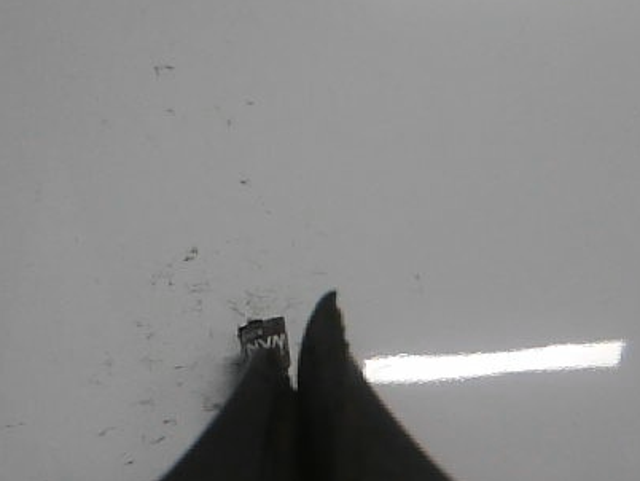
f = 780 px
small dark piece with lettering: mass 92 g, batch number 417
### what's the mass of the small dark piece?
92 g

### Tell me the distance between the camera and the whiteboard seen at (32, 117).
36.4cm

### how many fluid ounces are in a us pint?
there are 16 us fluid ounces in a us pint.

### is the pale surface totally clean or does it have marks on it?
it has dark smudges and specks scattered on it, mostly on the left side.

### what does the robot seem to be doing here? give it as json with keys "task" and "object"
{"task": "seems to be picking up or moving a small item on a pale surface", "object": "small dark piece with light lettering"}

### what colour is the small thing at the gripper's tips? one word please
black

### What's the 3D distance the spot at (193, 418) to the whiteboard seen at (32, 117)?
15.9cm

